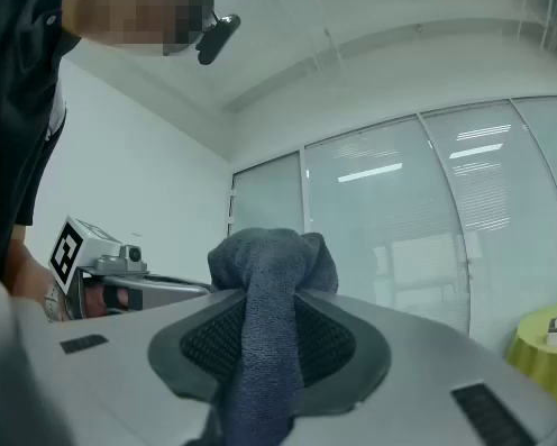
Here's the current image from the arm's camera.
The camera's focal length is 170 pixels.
The camera is separated from the cloth located at [266, 287] by 99 mm.
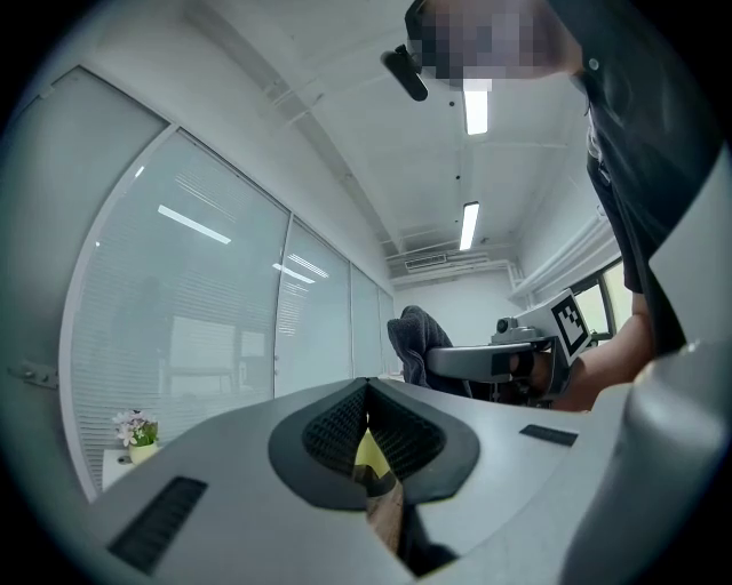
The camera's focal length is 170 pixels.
The camera is separated from the spot at pixel [311, 411] by 62 mm.
